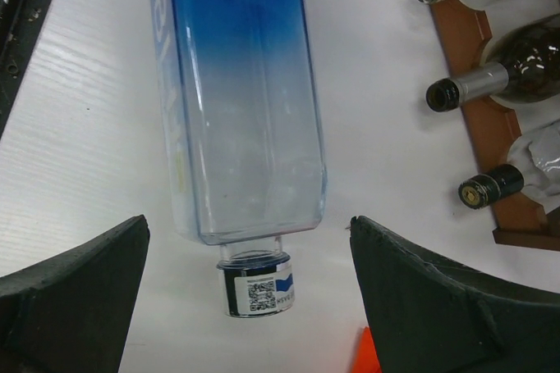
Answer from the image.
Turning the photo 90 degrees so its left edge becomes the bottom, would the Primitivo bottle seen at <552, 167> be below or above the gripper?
above
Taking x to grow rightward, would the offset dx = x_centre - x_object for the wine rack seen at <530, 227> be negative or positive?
negative
